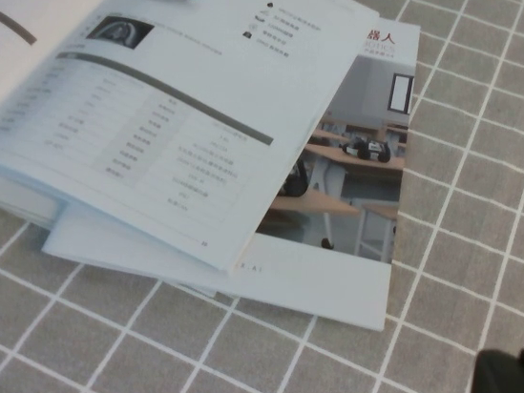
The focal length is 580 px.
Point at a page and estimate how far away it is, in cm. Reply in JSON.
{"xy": [178, 143], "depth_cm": 39.0}
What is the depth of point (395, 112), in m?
0.446
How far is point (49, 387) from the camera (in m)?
0.317
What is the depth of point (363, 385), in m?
0.333
